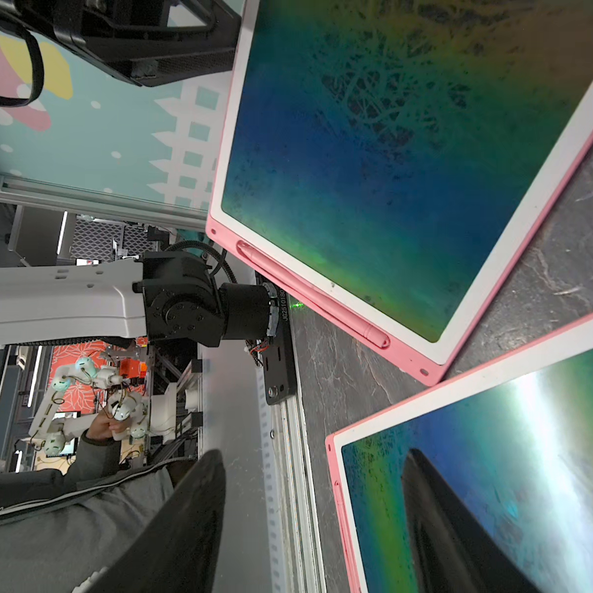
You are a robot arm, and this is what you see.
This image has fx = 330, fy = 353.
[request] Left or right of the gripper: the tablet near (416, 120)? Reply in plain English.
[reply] right
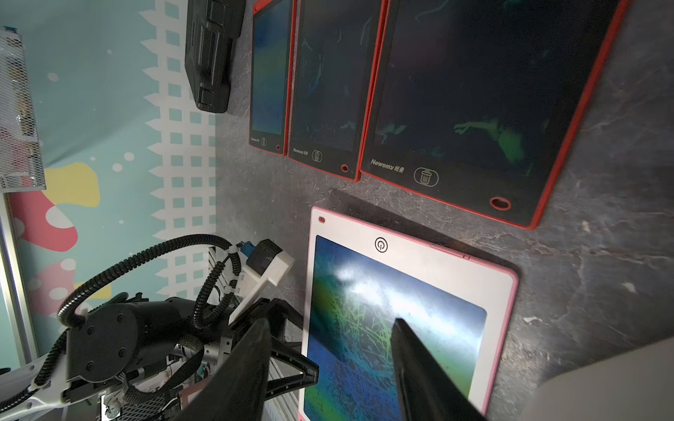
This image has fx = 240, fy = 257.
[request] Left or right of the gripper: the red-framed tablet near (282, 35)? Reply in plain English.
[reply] left
